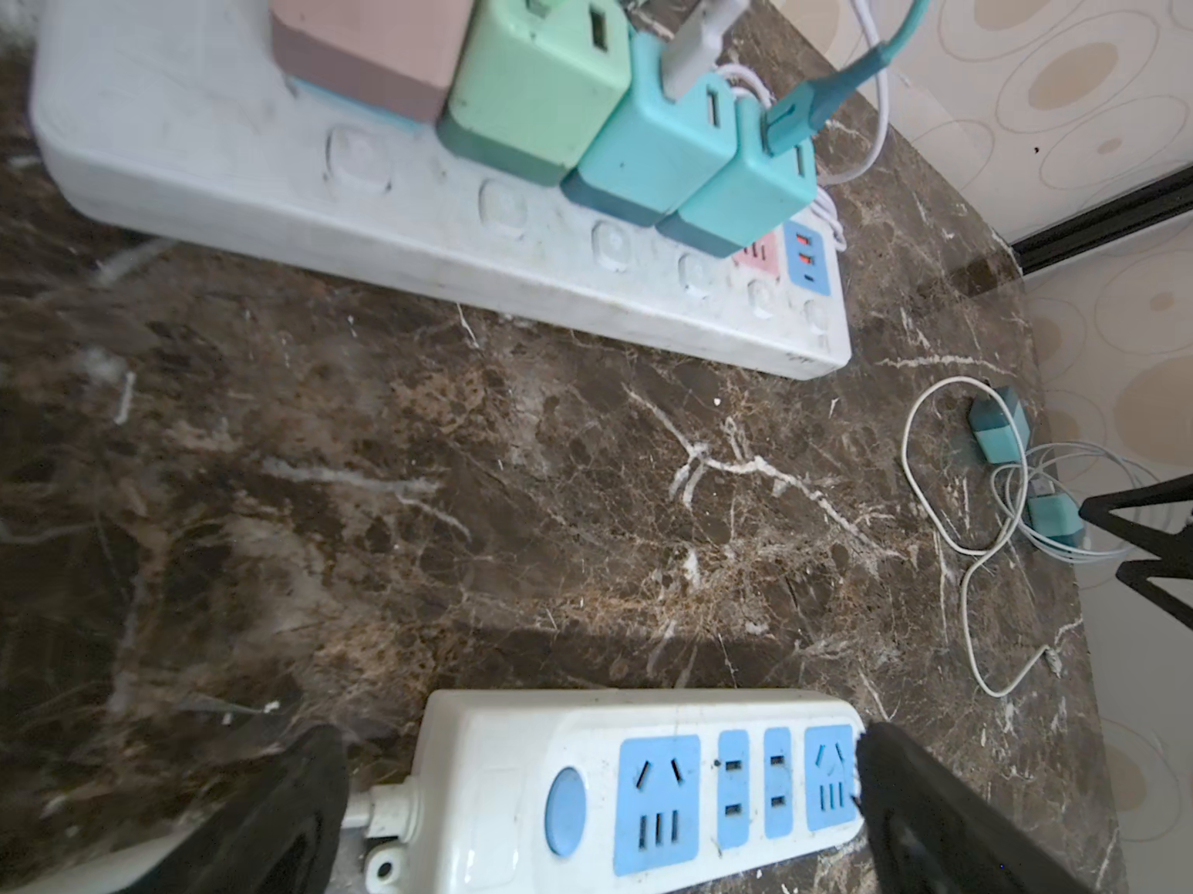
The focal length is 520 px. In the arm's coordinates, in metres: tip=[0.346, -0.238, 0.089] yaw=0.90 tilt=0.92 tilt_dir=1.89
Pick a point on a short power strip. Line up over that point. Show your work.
Short power strip: at (651, 801)
Spot straight below the gripper: (489, 711)
Offset right in the image ≈ 0.054 m
Offset up in the image ≈ -0.029 m
Image right, in the arm's axes = (cos(yaw), sin(yaw)) = (cos(0.90), sin(0.90)) = (0.622, 0.783)
Image up, in the arm's axes = (-sin(yaw), cos(yaw)) = (-0.783, 0.622)
Move = offset right * image right + offset up * image up = 0.054 * (0.622, 0.783) + (-0.029) * (-0.783, 0.622) = (0.056, 0.024) m
Target = tip + move = (0.346, -0.238) + (0.056, 0.024) = (0.402, -0.214) m
Distance to move = sqrt(0.056^2 + 0.024^2) = 0.061 m
Lined up to begin with (within 0.02 m)? 0.061 >= 0.02, so no
